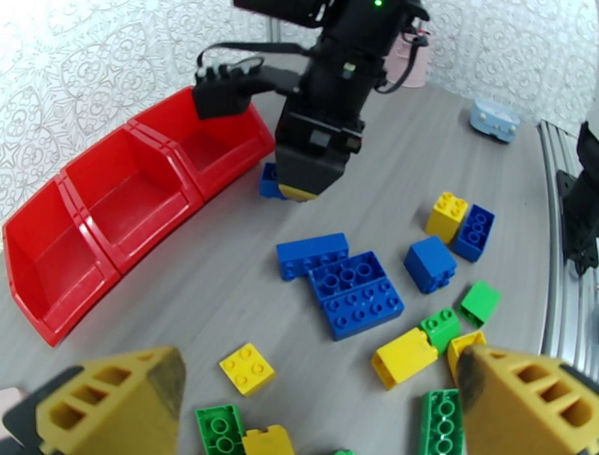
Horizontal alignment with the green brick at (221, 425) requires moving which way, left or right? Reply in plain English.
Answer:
Relative to my fingers, the green brick at (221, 425) is on my left.
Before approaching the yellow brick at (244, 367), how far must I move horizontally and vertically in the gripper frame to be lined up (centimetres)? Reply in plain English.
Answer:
The sideways and vertical offset from the gripper's axis to the yellow brick at (244, 367) is 5.5 cm left and 11.7 cm down.
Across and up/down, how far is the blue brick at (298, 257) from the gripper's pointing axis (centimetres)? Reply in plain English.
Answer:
The in-plane displacement from the gripper axis to the blue brick at (298, 257) amounts to 1.4 cm left and 7.0 cm down.
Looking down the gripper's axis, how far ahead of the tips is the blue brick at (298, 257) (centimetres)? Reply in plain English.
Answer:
Along the tool axis, the blue brick at (298, 257) sits beyond the tool tip by 16.9 cm.
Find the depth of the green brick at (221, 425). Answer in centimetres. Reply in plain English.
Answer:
In this image, the depth of the green brick at (221, 425) is roughly 18.6 cm.
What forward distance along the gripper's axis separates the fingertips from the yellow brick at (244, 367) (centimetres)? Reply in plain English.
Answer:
The axial distance from the jaws to the yellow brick at (244, 367) is 8.3 cm.
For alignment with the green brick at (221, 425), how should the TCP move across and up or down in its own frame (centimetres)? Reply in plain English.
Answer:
The in-plane displacement from the gripper axis to the green brick at (221, 425) amounts to 7.1 cm left and 13.9 cm down.
